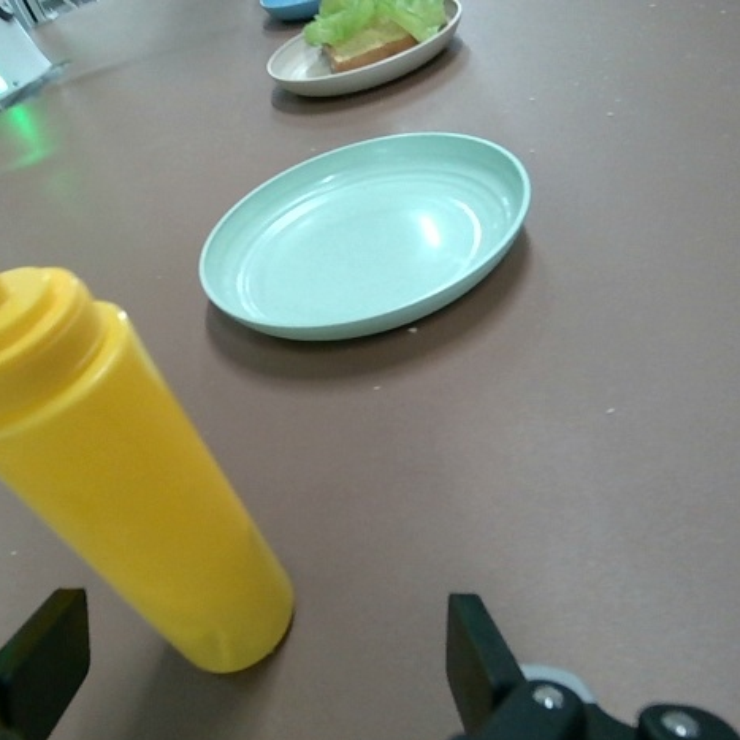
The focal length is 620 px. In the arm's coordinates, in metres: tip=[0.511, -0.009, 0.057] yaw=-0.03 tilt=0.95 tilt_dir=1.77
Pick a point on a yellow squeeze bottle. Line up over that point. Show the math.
Yellow squeeze bottle: at (103, 460)
Where the gripper would land: (336, 684)
Error right in the image ~ -0.020 m
Error up in the image ~ 0.012 m
Image right, in the arm's axes = (cos(yaw), sin(yaw)) = (cos(-0.03), sin(-0.03)) = (1.000, -0.030)
Image up, in the arm's axes = (-sin(yaw), cos(yaw)) = (0.030, 1.000)
Move = error right * image right + error up * image up = -0.020 * (1.000, -0.030) + 0.012 * (0.030, 1.000) = (-0.020, 0.013) m
Target = tip + move = (0.511, -0.009) + (-0.020, 0.013) = (0.491, 0.004) m
Distance to move = sqrt((-0.020)**2 + 0.013**2) = 0.024 m
Lined up already (within 0.02 m)? 0.024 >= 0.02, so no
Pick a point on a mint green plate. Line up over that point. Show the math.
Mint green plate: at (366, 238)
Where the gripper would land: (336, 684)
Error right in the image ~ 0.031 m
Error up in the image ~ 0.259 m
Image right, in the arm's axes = (cos(yaw), sin(yaw)) = (cos(-0.03), sin(-0.03)) = (1.000, -0.030)
Image up, in the arm's axes = (-sin(yaw), cos(yaw)) = (0.030, 1.000)
Move = error right * image right + error up * image up = 0.031 * (1.000, -0.030) + 0.259 * (0.030, 1.000) = (0.039, 0.258) m
Target = tip + move = (0.511, -0.009) + (0.039, 0.258) = (0.550, 0.249) m
Distance to move = sqrt(0.039**2 + 0.258**2) = 0.261 m
Lined up already (within 0.02 m)? 0.261 >= 0.02, so no
